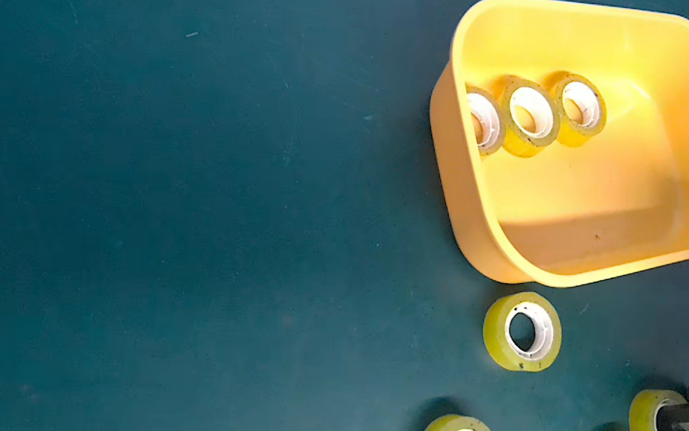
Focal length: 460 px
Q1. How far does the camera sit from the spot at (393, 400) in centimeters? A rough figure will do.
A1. 26 cm or so.

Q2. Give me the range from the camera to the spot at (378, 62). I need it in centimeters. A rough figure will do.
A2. Looks like 30 cm.

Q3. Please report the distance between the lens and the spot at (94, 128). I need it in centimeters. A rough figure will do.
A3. I'd estimate 26 cm.

